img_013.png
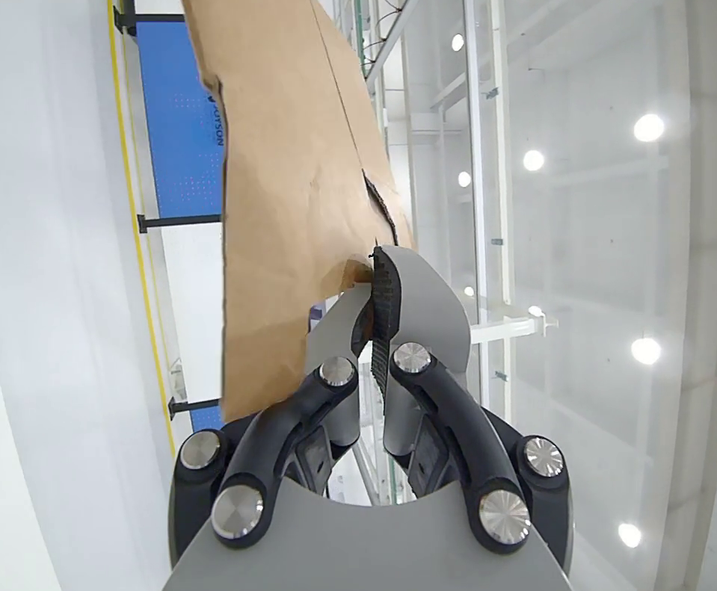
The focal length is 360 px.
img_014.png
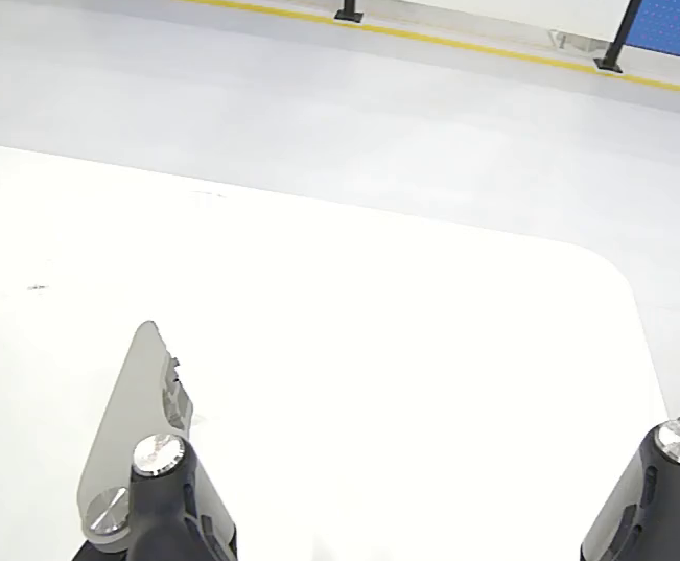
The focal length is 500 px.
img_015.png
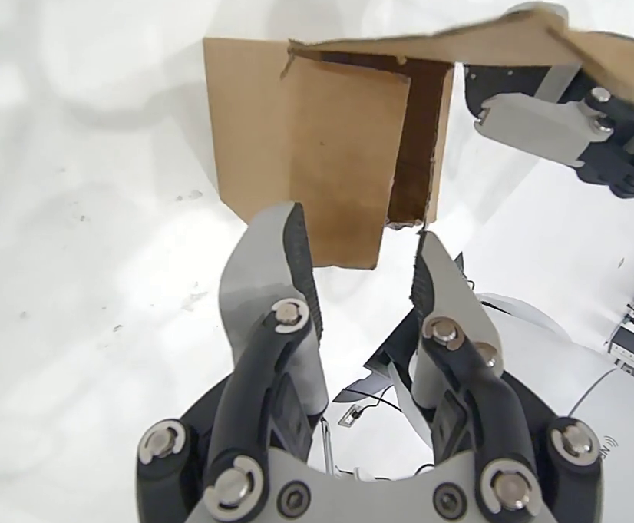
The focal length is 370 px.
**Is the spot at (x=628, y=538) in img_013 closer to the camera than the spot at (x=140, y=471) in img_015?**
no

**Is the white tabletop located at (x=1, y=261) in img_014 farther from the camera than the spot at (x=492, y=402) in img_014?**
yes

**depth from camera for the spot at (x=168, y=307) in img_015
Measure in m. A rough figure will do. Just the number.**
0.2

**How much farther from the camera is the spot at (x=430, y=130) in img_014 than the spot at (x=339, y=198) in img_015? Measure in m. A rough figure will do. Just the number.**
1.7

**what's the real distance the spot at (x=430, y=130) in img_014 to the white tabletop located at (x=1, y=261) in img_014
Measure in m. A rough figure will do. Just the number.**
1.7

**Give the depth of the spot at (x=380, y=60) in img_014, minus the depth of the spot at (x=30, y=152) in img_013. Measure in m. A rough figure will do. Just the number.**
0.9

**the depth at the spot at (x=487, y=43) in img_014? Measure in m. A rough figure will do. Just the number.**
2.6

